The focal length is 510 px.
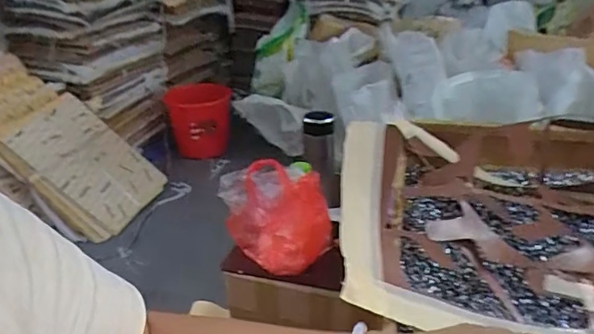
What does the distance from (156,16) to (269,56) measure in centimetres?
70.6

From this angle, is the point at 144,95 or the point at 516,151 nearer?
the point at 516,151

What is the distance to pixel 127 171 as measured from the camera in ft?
6.90

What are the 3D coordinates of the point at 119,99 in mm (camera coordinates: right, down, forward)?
(-863, -328, 2462)

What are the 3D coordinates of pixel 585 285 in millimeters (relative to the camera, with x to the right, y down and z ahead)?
(302, 125, 530)

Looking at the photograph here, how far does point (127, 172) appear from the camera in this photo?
2095 mm

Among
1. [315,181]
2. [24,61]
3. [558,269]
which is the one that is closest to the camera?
[558,269]

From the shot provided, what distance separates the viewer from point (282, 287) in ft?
2.95

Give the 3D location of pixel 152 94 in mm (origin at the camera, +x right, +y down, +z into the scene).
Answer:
(-685, -342, 2392)

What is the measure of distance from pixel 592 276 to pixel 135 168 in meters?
1.93

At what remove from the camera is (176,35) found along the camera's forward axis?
247.9cm

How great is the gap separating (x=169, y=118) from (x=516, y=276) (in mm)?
2093

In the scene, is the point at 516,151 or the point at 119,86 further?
the point at 119,86

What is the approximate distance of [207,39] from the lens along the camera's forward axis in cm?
258.2

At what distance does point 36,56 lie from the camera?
201.6cm

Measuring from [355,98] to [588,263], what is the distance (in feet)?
6.89

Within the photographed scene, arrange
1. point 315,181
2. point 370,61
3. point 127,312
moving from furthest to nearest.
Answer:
point 370,61
point 315,181
point 127,312

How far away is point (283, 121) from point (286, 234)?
1.52 m

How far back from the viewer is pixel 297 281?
35.10 inches

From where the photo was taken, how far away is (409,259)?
2.003 feet

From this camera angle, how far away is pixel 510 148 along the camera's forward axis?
75.6cm

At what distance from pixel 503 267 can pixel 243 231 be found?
50.0 centimetres

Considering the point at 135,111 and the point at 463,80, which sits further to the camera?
the point at 135,111
